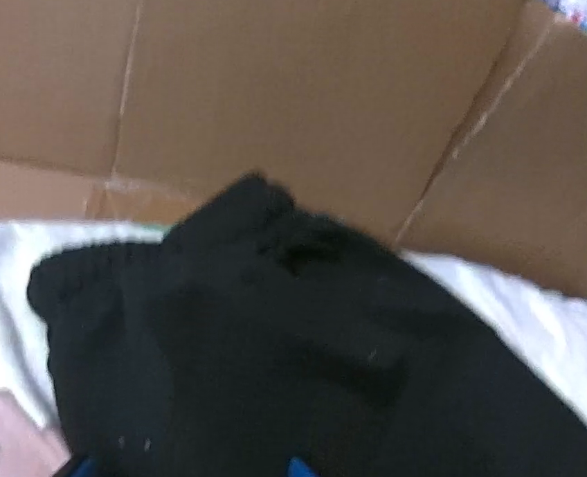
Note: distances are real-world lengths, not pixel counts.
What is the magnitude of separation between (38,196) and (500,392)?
299mm

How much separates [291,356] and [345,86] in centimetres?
16.7

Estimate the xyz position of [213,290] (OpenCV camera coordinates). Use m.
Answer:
(-0.034, 0.022, 0.217)

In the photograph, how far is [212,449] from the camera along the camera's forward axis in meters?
0.166

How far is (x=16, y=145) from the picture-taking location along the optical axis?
31.0 centimetres

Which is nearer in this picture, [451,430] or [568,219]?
[451,430]

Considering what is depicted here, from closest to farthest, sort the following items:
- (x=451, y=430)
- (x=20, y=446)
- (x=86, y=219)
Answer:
(x=20, y=446) < (x=451, y=430) < (x=86, y=219)

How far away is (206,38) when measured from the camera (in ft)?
0.901

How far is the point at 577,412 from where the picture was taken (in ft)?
0.905

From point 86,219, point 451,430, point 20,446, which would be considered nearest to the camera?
point 20,446

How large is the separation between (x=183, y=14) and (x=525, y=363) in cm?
27.4

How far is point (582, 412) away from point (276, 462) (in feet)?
0.815

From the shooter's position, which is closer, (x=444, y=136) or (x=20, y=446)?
(x=20, y=446)

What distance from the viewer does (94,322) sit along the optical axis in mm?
192

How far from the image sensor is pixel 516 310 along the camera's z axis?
34.6cm

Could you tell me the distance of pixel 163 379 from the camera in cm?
17.8

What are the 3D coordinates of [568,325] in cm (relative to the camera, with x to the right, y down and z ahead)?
(22.0, 5.6, 36.3)

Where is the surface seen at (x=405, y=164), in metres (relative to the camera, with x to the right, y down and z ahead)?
(0.074, -0.050, 0.332)

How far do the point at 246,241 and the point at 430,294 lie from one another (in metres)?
0.103

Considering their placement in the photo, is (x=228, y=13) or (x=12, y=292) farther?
(x=228, y=13)

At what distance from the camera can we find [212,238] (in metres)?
0.239

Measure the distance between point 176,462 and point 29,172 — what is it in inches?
9.61

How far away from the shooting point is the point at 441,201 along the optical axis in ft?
1.124
